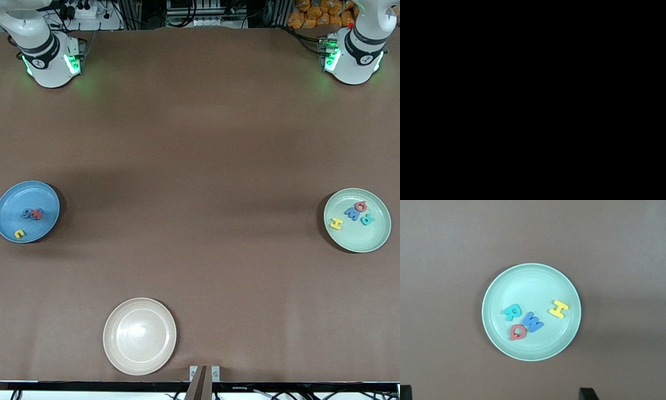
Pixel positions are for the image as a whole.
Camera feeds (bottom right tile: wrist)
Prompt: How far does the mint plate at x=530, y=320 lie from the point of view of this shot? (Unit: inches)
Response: 23.2 in

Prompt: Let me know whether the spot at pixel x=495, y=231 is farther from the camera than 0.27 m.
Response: Yep

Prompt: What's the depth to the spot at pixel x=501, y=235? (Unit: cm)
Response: 57.5 cm

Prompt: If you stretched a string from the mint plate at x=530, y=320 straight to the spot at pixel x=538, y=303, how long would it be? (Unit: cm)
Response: 3.9 cm

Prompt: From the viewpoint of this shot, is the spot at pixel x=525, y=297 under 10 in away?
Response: Nope

